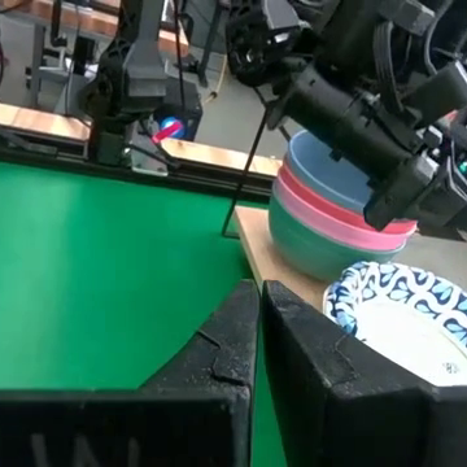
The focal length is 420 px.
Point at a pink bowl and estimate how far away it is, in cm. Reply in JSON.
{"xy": [363, 239], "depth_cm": 37.8}
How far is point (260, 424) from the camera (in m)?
0.338
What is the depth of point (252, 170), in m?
0.724
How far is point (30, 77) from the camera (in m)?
2.385
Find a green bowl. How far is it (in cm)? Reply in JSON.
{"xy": [314, 253], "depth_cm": 40.4}
